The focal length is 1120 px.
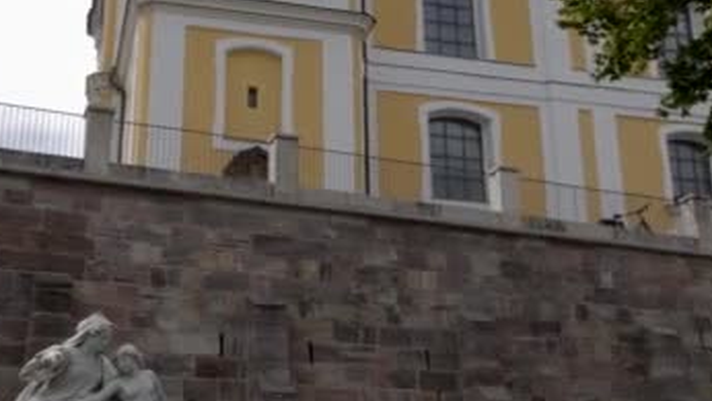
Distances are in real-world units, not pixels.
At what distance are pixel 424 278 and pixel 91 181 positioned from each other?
524 centimetres

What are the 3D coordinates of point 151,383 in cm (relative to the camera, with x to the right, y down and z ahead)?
(-162, 145, 886)

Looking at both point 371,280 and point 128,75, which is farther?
point 128,75

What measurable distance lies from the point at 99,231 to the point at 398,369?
15.4 feet

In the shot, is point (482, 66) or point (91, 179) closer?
point (91, 179)

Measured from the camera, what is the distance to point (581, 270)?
60.7 ft

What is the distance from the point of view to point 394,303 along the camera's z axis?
1687cm

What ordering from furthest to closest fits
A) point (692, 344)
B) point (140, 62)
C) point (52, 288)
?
1. point (140, 62)
2. point (692, 344)
3. point (52, 288)

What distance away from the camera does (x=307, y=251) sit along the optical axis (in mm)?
16671

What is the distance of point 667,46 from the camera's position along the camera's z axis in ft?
93.8

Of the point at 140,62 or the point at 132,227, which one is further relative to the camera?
the point at 140,62

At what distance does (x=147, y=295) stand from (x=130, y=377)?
21.8 ft

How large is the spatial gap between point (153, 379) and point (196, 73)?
47.1ft

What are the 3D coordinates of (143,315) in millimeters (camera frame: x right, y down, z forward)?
(-2890, 1565, 15194)

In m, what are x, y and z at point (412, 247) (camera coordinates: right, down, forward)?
(0.88, 0.74, 17.47)

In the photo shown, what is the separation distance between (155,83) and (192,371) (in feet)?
28.2

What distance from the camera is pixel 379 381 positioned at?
1610 cm

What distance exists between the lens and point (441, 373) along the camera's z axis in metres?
16.6

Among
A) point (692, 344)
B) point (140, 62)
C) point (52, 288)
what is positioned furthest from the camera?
point (140, 62)

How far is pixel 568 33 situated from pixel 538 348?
1170 centimetres

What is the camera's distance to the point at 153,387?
8865 millimetres

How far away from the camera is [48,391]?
8.61 meters

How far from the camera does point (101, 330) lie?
8951 millimetres
